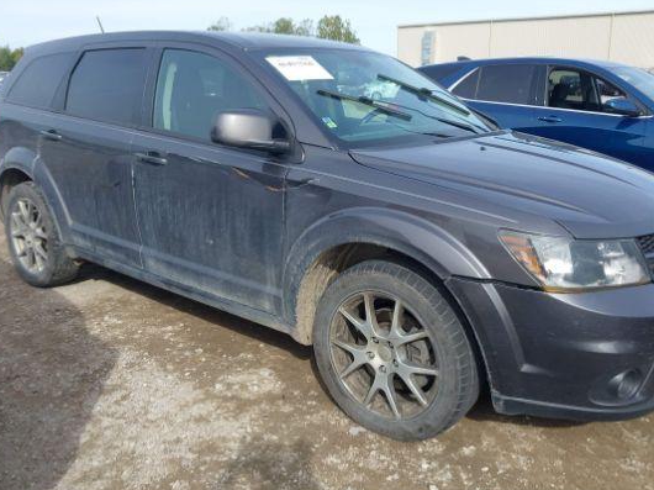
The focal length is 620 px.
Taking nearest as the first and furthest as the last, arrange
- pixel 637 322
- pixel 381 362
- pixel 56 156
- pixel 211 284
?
1. pixel 637 322
2. pixel 381 362
3. pixel 211 284
4. pixel 56 156

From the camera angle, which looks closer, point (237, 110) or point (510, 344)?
point (510, 344)

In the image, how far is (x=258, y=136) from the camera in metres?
2.82

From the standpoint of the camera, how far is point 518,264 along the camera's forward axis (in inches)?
89.3

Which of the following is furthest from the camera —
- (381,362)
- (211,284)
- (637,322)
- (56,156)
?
(56,156)

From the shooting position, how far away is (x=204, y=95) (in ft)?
11.0

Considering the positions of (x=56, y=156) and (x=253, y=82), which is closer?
(x=253, y=82)

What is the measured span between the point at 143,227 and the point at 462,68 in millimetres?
4487

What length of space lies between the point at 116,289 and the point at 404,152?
2.66 metres

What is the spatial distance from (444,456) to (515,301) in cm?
81

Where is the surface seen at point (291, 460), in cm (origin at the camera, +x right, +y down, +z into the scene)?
(-15, 90, 264)

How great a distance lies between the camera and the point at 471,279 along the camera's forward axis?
2351mm

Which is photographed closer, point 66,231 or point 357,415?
point 357,415

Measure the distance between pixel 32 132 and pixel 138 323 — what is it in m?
1.54

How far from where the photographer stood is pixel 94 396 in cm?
313

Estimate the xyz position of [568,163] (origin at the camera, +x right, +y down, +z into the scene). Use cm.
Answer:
(115, -39, 293)

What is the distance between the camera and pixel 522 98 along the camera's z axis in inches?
248

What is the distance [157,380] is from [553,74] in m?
4.90

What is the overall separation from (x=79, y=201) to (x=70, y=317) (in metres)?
0.76

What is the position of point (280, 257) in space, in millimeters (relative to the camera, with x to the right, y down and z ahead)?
(-221, 58, 2989)

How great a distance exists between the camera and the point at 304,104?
2.97 m

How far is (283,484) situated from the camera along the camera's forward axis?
2493mm

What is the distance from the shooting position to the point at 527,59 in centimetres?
639
